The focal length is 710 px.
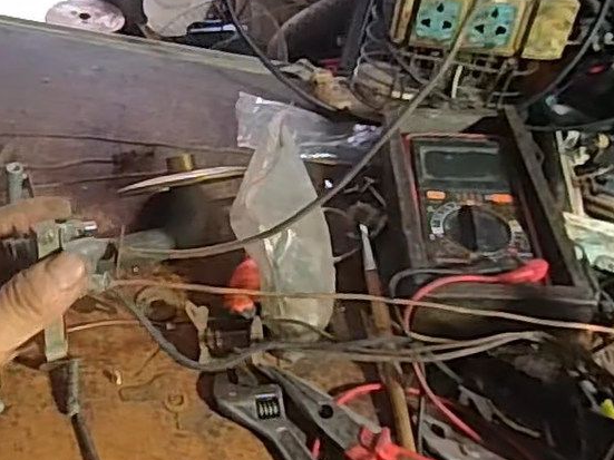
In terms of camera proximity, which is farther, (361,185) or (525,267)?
(361,185)

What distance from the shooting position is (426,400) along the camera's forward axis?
44.5 cm

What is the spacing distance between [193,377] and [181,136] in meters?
0.242

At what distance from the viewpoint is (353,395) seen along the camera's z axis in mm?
448

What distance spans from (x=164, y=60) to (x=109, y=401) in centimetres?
37.0

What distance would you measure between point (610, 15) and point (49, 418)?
541 mm

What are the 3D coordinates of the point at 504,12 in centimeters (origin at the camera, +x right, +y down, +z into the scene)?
(15.0, -17.1, 59.0)

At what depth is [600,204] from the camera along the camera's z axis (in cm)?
58.5

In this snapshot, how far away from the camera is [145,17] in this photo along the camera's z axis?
1967mm

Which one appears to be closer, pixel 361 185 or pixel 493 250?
pixel 493 250

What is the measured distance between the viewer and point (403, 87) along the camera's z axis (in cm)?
67.6

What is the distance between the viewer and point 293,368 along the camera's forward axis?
45.2 centimetres

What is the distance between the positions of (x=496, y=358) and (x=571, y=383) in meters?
0.044

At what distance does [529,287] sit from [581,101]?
0.279 m

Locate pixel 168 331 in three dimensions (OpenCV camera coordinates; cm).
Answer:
(-8.9, 6.4, 44.4)

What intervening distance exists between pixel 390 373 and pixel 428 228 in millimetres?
116

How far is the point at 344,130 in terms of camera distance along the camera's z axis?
25.57 inches

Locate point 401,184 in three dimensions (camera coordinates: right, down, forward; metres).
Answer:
(0.065, -0.033, 0.530)

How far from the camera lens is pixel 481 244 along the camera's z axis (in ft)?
1.682

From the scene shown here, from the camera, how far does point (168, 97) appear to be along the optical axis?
624 mm
